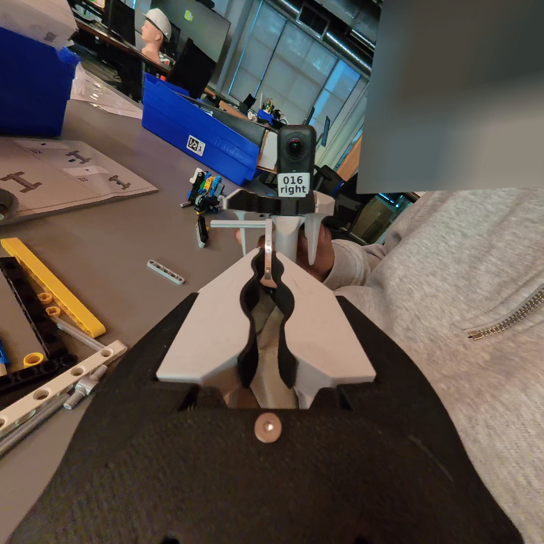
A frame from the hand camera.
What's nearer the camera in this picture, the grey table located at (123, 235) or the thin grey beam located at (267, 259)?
the thin grey beam
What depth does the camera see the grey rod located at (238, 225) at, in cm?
approx. 15.8 cm
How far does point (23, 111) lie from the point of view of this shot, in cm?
approx. 25.9 cm
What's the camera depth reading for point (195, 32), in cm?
approx. 468.3 cm
